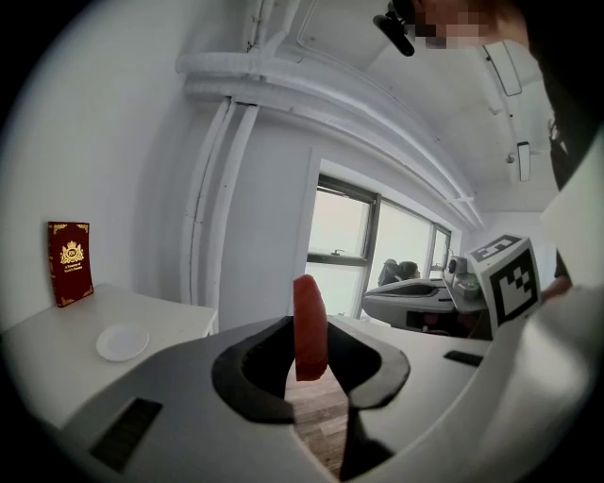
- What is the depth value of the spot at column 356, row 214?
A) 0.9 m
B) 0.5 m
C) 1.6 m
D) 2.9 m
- C
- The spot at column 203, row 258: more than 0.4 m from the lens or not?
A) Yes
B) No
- A
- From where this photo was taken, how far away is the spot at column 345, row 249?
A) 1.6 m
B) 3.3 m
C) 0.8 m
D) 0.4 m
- A
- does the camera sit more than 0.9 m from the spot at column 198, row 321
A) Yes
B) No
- B
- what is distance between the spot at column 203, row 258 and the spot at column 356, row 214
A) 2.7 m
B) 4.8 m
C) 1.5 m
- C
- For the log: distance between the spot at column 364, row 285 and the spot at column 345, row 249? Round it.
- 0.5 m.
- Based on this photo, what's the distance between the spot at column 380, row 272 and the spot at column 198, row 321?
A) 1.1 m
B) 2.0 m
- B
